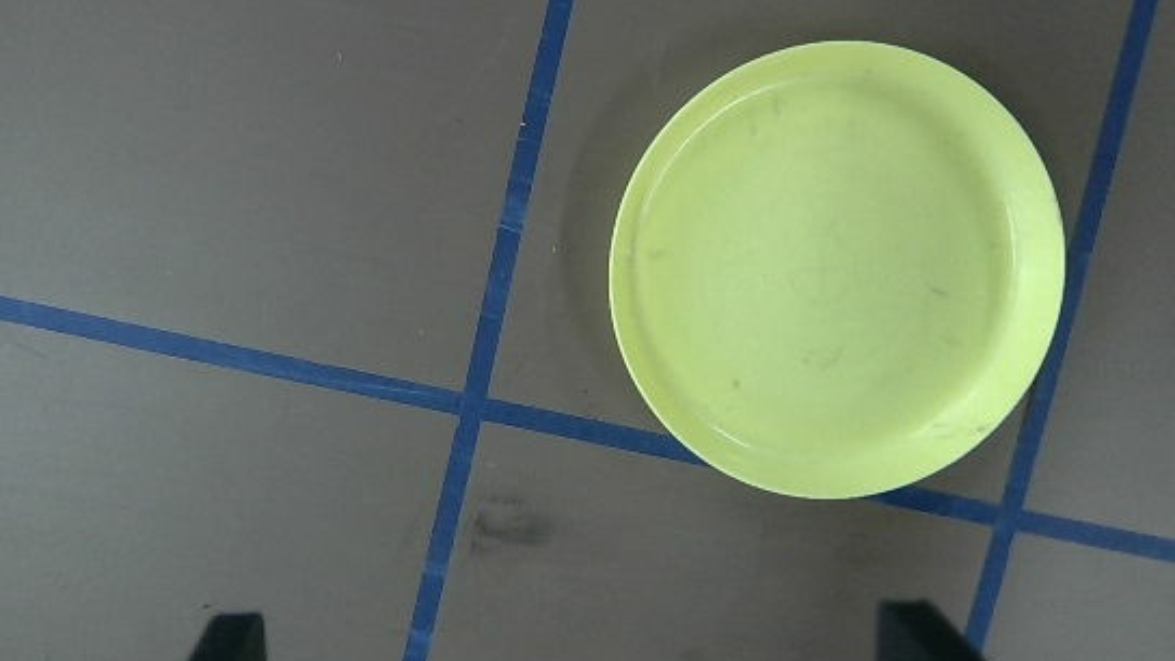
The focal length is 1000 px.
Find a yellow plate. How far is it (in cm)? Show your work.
Position in the image: (836, 258)
Opposite edges: (610, 268), (1063, 268)
Span in the image = 1063 - 610 = 453 px
Actual span ~ 18.5 cm
Distance = focal length * actual span / span in the image = 1000 * 18.5 / 453 = 40.8 cm
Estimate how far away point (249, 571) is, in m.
0.425
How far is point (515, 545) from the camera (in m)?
0.427
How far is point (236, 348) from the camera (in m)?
0.415
